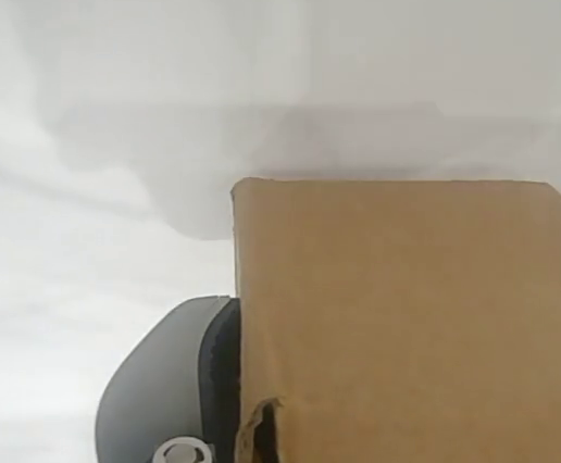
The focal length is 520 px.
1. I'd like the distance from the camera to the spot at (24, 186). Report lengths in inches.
Somewhere near 5.1 inches.
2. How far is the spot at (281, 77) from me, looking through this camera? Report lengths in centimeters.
The spot at (281, 77) sits about 11.5 centimeters away.
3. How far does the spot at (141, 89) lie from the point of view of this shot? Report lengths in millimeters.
Looks like 111 millimeters.
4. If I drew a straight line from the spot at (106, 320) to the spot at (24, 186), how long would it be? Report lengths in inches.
Approximately 3.5 inches.
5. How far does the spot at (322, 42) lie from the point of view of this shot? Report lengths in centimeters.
Depth: 10.9 centimeters.
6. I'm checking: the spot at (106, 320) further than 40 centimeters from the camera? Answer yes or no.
no
